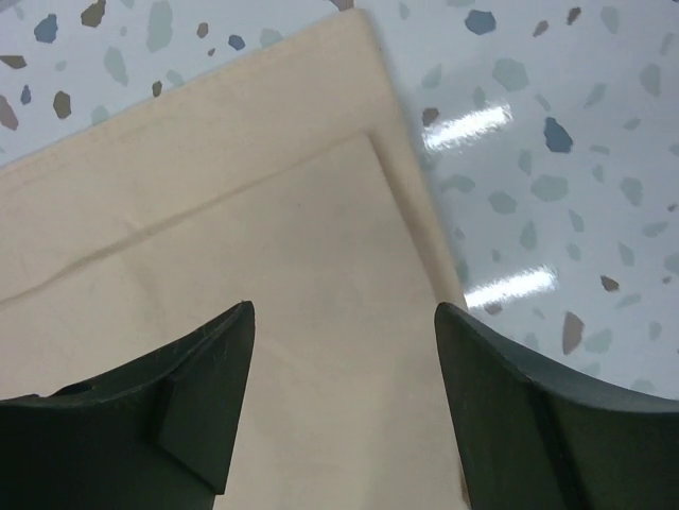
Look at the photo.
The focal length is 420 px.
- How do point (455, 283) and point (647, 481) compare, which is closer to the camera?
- point (647, 481)
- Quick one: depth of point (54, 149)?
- 261 mm
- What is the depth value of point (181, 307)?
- 278 mm
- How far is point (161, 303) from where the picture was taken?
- 279 mm
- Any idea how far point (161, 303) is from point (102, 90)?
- 136 mm
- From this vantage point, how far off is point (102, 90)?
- 249 mm
